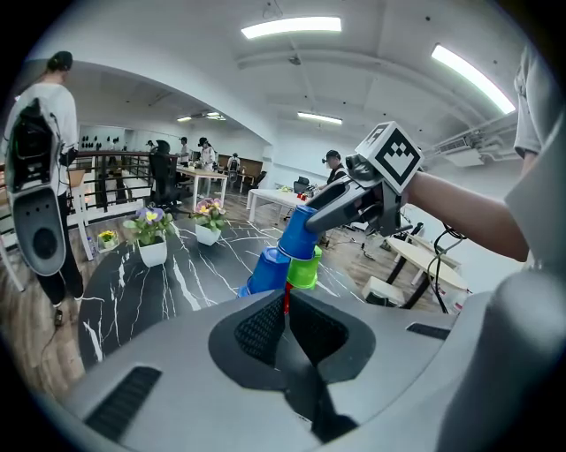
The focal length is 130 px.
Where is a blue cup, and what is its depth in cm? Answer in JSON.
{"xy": [297, 242], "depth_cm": 20.7}
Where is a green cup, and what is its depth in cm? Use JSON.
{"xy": [302, 276], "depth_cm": 25.7}
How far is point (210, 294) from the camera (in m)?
0.258
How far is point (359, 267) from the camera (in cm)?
209.2
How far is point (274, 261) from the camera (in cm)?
19.0
